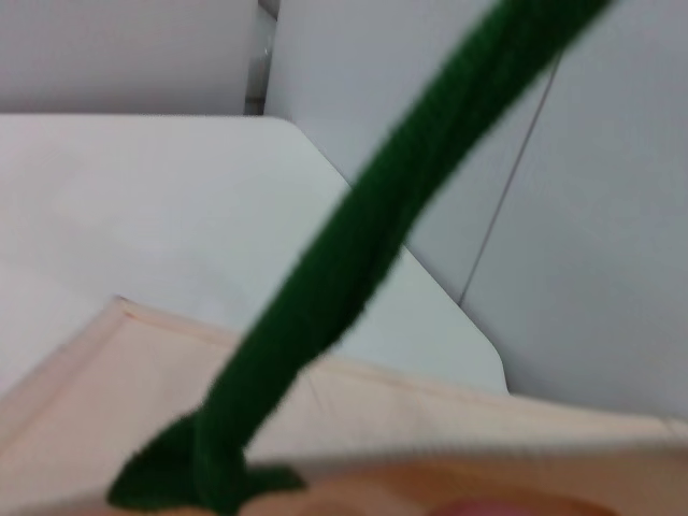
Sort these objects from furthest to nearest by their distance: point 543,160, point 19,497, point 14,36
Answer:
point 14,36 → point 543,160 → point 19,497

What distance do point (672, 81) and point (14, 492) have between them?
0.398 m

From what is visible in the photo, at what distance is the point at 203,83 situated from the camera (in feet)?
2.504

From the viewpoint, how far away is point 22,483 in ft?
1.047

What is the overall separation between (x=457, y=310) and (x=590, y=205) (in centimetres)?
14.7

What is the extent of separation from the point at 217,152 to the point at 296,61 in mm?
165

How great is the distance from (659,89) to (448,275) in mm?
224

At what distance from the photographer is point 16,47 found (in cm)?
63.0

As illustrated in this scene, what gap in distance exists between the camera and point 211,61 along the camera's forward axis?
0.754 m

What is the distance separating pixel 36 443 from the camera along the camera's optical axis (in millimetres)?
339

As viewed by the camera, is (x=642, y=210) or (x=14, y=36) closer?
(x=642, y=210)

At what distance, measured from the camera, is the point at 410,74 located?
56.0 cm

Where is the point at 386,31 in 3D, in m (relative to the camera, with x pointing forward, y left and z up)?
(0.585, -0.031, 0.204)

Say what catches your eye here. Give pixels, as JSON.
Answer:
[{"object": "green strap", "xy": [355, 270]}]

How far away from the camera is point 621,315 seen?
1.310 ft

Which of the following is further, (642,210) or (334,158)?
(334,158)

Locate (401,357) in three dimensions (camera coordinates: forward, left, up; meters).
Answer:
(0.458, -0.035, -0.069)

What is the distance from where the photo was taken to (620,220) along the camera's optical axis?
1.293ft
